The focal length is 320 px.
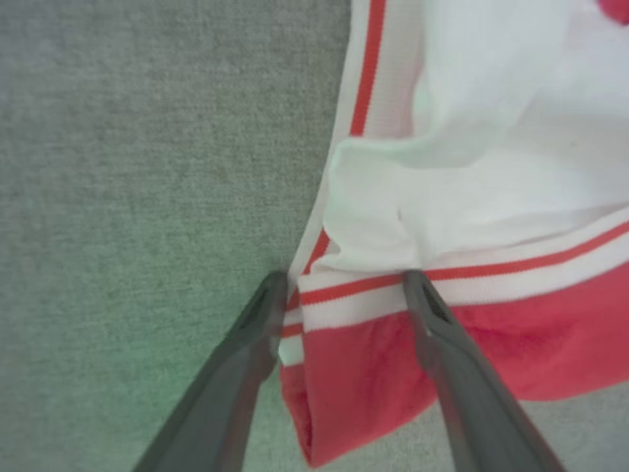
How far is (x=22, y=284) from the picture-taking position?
0.310ft

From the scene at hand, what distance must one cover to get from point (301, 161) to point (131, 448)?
0.109 metres

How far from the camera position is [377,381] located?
0.319 feet

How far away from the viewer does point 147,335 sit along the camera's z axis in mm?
100

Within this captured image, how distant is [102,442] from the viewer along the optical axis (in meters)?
0.110

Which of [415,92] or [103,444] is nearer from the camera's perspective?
[415,92]

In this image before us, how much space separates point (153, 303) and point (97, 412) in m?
0.043

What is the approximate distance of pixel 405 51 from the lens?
7.8cm

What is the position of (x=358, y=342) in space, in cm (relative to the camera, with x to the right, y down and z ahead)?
(1.3, 3.2, 9.5)

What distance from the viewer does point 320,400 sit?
0.316 ft

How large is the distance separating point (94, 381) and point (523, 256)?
136mm

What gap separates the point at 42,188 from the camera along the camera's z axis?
0.088 metres

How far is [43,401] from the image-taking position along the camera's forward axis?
0.343 ft

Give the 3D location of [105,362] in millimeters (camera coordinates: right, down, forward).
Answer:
(-62, 38, 102)

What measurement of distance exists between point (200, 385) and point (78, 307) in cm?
5.5

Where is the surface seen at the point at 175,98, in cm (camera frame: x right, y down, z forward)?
(-3.5, -3.5, 8.4)

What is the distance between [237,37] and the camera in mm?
80

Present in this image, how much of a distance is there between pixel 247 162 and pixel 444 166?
0.173 ft

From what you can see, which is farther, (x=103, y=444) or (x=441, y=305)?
(x=103, y=444)

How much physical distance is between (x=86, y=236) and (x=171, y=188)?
0.027 meters
